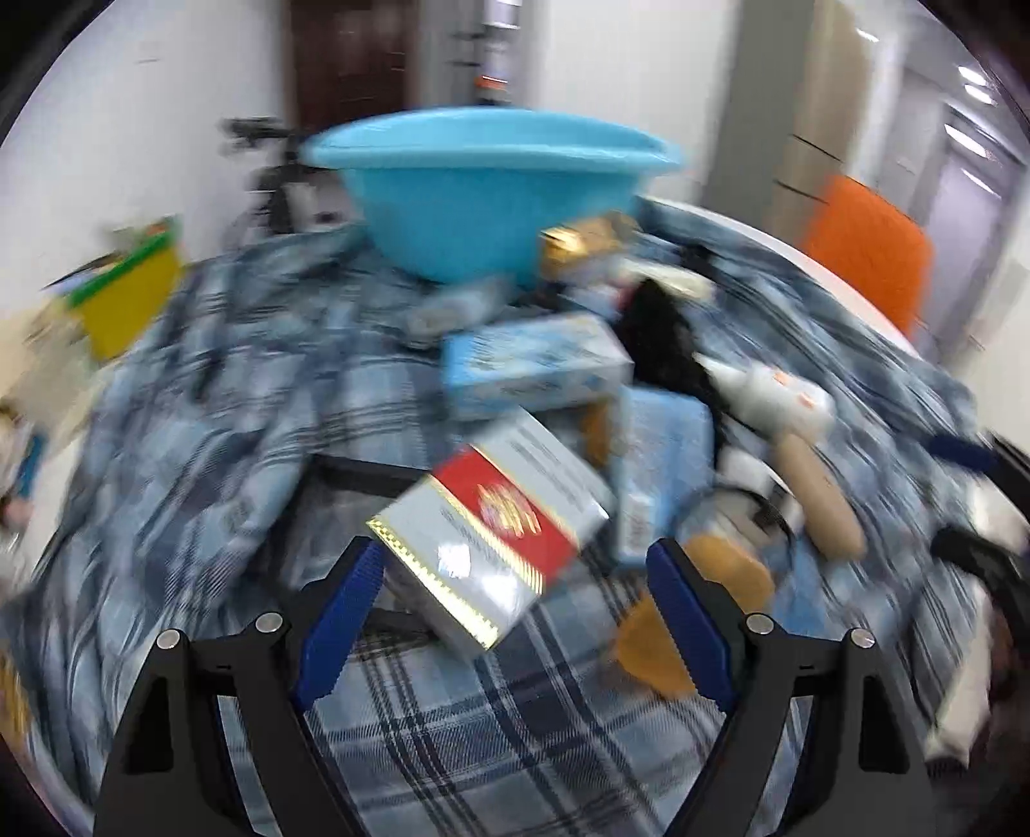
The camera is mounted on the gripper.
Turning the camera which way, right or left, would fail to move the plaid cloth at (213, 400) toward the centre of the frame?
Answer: Right
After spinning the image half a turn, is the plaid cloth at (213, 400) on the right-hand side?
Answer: Yes
